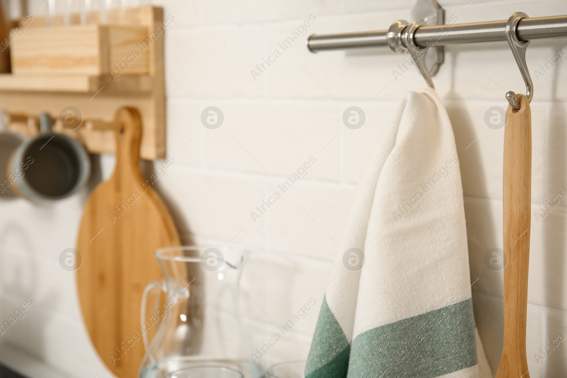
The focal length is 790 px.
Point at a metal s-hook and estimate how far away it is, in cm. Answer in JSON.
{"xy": [519, 57], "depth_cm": 68.6}
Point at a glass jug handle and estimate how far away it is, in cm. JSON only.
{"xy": [144, 306], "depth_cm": 92.7}
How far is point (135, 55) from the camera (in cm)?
96.8
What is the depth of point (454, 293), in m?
0.716
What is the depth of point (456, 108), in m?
0.755
